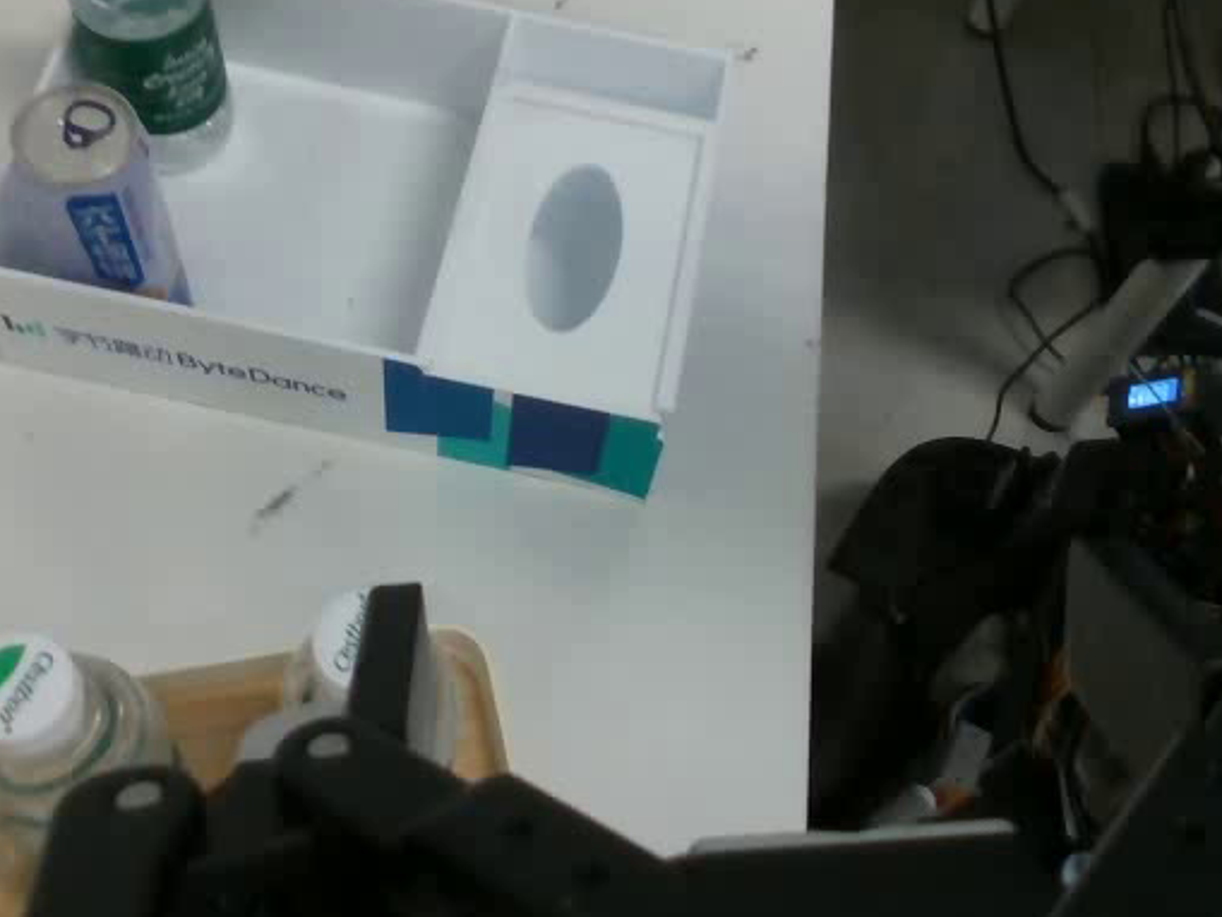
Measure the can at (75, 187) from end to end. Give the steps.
Real size: about 8.3 cm
Edges: (47, 93), (105, 286)
Size in the image = sqrt((105 - 47)^2 + (286 - 93)^2) = 202 px
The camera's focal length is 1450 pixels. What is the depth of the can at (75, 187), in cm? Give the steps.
Distance from the camera = focal length * real size / size in the image = 1450 * 8.3 / 202 = 59.6 cm
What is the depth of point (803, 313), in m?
0.710
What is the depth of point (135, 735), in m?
0.457
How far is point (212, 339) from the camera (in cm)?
61.3
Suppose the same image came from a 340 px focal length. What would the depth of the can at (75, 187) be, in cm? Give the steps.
Distance from the camera = focal length * real size / size in the image = 340 * 8.3 / 202 = 14.0 cm
